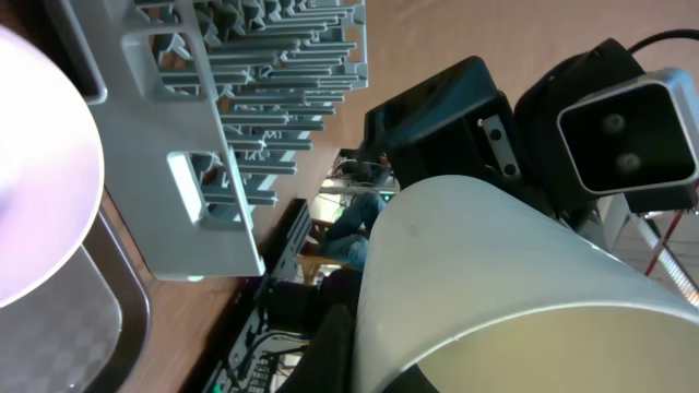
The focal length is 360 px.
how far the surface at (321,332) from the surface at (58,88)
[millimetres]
183

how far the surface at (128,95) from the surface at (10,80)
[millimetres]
53

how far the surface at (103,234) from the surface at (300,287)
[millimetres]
258

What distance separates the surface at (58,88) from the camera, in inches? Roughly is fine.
7

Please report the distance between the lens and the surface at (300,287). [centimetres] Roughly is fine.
45

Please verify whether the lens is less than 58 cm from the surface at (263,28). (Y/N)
Y

